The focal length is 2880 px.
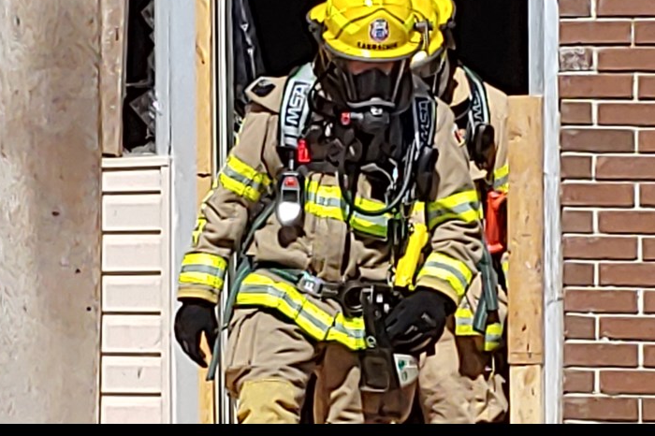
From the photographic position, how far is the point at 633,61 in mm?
8046

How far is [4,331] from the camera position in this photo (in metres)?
8.42

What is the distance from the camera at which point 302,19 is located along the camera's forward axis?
8.08 metres

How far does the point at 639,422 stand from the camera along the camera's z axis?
8.17 m

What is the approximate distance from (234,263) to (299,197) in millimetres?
349

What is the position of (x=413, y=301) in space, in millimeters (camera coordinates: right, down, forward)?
(231, 226, 7792)

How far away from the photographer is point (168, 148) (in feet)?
27.3

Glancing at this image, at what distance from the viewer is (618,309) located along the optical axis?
8149 mm

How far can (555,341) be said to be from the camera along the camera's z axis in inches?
324

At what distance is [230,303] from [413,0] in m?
0.98

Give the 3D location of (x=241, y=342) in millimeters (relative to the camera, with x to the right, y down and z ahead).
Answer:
(-234, 342, 7890)

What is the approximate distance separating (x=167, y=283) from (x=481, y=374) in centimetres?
94

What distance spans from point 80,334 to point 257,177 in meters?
0.82

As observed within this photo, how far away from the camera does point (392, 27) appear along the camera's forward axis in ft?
25.5

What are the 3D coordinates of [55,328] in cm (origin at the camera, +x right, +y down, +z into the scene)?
(-79, 32, 840)

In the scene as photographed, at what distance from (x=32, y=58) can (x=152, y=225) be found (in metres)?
0.60

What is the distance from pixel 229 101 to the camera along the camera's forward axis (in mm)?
8309

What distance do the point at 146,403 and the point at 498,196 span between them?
118cm
